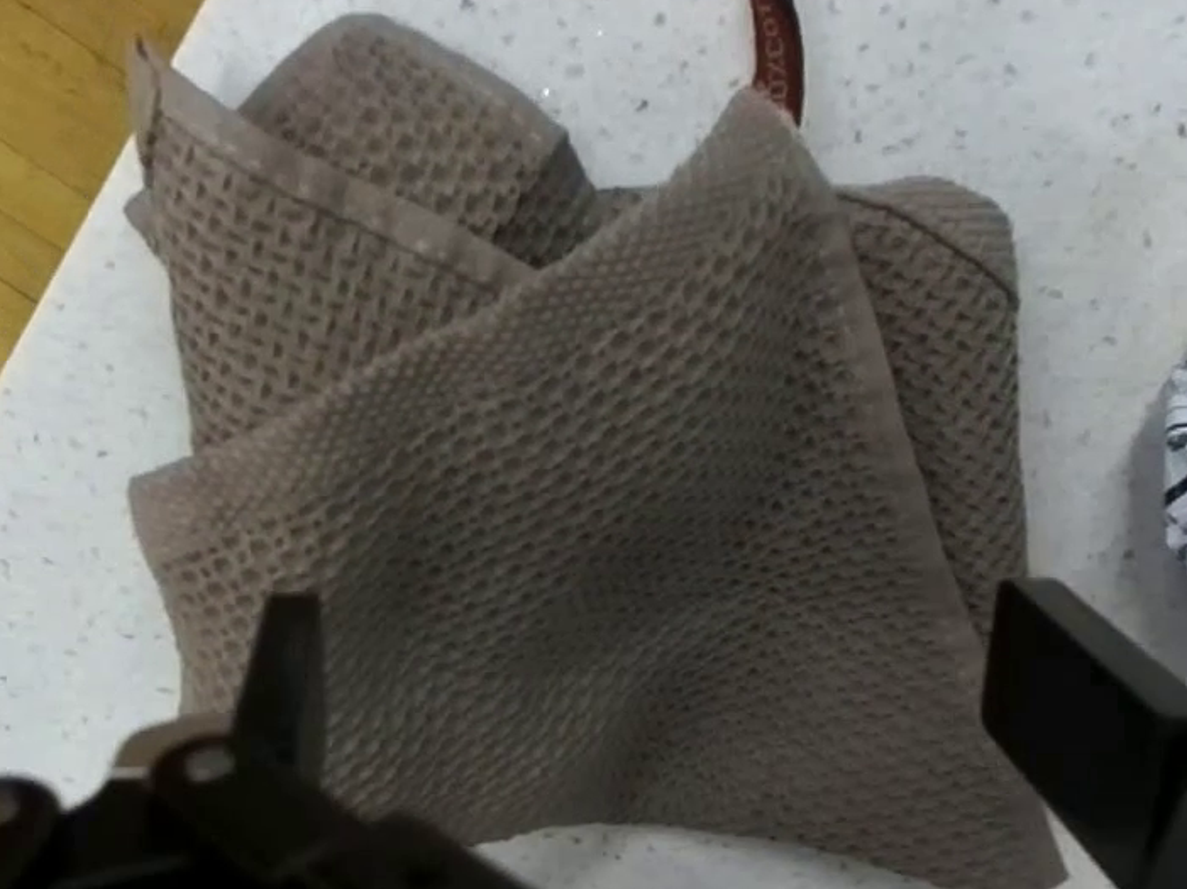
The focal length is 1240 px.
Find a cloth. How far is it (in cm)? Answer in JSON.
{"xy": [605, 422], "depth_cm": 23.7}
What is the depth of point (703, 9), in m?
0.259
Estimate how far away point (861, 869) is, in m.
0.332
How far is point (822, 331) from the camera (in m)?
0.257
